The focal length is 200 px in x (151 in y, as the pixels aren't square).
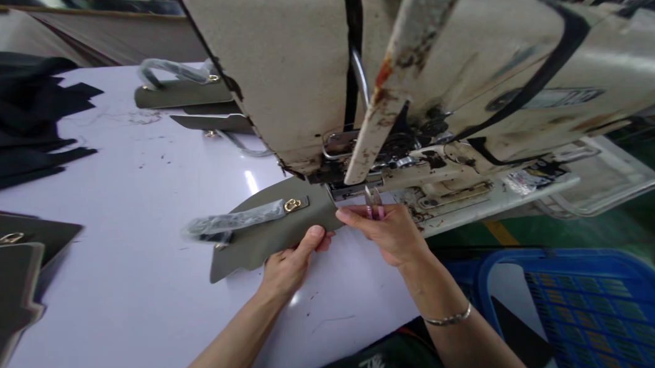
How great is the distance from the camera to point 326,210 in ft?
0.839

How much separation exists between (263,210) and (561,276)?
37.94 inches

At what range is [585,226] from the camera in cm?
124.5

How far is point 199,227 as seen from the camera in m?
0.257

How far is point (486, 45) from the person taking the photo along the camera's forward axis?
6.4cm

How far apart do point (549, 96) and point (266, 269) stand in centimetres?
34.5

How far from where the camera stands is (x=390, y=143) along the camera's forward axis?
0.383ft

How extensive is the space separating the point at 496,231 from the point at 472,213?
1119 millimetres

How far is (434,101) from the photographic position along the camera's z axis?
9.7cm

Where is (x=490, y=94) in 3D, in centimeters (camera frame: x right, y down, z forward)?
(9.3, -6.8, 9.0)

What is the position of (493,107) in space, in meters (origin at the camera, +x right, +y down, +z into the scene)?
(0.108, -0.066, 0.104)

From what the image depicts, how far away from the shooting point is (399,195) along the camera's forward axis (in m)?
0.431

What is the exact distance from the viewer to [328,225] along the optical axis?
0.259 metres

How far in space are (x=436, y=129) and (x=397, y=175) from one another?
19.9 centimetres

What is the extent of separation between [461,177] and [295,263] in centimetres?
32.0

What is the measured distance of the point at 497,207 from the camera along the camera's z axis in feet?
1.382

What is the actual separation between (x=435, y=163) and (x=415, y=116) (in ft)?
0.761

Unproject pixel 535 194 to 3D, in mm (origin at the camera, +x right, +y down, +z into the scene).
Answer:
(565, 43, 431)
